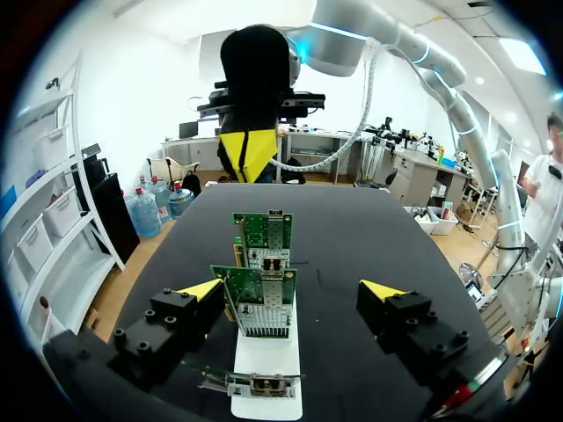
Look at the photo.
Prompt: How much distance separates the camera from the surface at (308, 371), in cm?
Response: Approximately 16.9 centimetres.

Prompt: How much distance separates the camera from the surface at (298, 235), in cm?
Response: Roughly 41.1 centimetres.

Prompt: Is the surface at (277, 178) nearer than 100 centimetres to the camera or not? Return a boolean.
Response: false

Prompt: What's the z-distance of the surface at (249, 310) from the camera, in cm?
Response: Depth: 15.4 centimetres.

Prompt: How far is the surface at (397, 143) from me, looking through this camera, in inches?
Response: Approximately 68.9 inches.

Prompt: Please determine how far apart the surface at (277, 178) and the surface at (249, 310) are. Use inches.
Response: My estimate is 85.4 inches.

